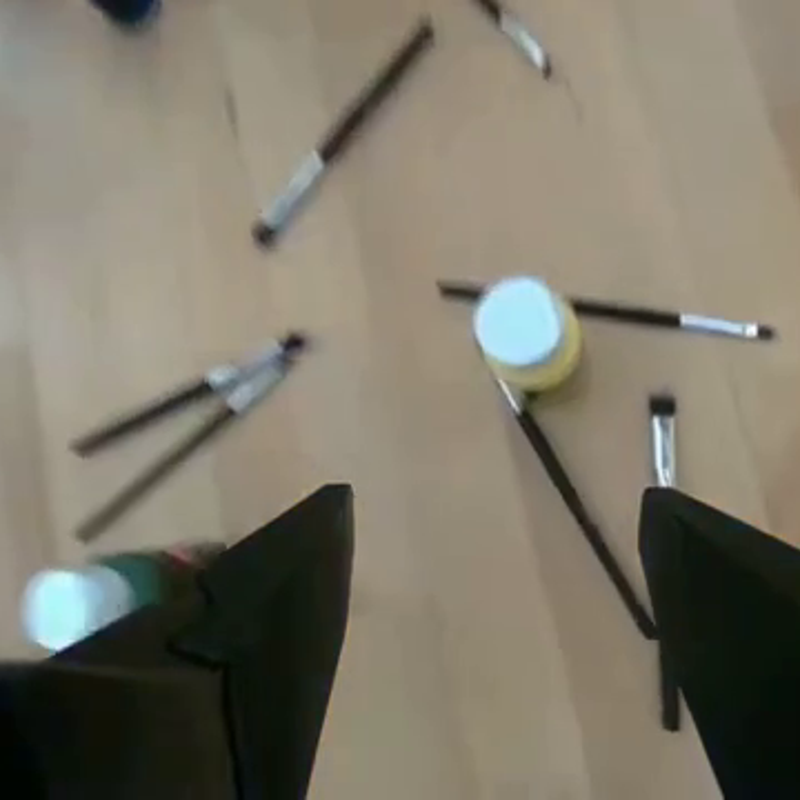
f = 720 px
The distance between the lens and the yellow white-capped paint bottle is 215 millimetres.
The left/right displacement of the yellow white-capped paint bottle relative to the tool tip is 16 millimetres to the right.
